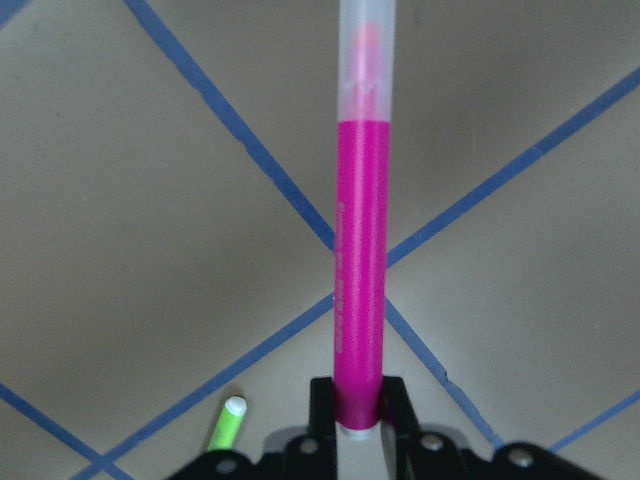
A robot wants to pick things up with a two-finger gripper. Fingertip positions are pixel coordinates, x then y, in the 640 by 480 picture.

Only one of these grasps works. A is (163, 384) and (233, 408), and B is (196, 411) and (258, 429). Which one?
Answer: B

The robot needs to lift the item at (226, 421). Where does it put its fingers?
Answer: [[203, 414], [252, 424]]

